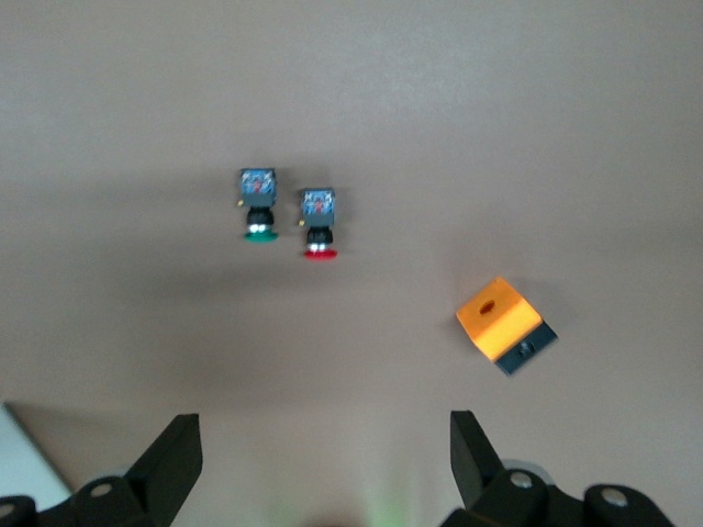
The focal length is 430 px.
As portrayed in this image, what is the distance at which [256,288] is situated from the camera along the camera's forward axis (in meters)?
0.51

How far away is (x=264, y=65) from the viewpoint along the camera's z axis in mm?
430

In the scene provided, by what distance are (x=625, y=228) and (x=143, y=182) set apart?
0.56m

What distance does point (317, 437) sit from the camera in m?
0.58

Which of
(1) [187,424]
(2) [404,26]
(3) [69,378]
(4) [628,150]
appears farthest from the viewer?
(3) [69,378]

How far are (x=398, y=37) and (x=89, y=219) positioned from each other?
388 millimetres

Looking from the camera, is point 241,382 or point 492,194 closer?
point 492,194

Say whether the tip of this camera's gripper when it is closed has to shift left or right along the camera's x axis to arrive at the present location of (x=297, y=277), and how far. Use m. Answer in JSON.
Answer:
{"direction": "left", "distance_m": 0.057}

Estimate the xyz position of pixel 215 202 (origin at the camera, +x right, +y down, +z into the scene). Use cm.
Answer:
(-15.4, -7.0, 47.3)

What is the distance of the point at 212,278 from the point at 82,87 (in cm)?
23.7

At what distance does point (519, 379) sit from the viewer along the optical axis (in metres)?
0.56

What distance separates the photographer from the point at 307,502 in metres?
0.62

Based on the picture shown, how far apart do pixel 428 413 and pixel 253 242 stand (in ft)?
1.09

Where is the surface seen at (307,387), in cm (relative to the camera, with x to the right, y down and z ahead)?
(-6.2, 16.0, 55.6)

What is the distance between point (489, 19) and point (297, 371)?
45.5 centimetres

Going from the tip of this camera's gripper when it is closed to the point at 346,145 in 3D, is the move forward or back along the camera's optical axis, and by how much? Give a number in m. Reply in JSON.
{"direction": "forward", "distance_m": 0.295}

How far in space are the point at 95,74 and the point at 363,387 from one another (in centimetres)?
46.7

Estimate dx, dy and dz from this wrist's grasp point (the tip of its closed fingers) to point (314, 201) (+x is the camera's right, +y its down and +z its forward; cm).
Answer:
(-3.1, -12.8, 29.0)

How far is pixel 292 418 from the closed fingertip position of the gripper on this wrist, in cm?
43.9

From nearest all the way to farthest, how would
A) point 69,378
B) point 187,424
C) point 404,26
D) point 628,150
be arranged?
point 187,424 → point 404,26 → point 628,150 → point 69,378

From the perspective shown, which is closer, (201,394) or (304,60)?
(304,60)

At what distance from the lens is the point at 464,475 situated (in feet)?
0.42

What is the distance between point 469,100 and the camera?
44.8 cm

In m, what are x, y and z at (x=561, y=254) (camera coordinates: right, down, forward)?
(0.250, -0.013, 0.508)

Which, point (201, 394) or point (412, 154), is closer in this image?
point (412, 154)

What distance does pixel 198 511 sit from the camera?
24.27 inches

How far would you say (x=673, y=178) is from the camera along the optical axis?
1.585 feet
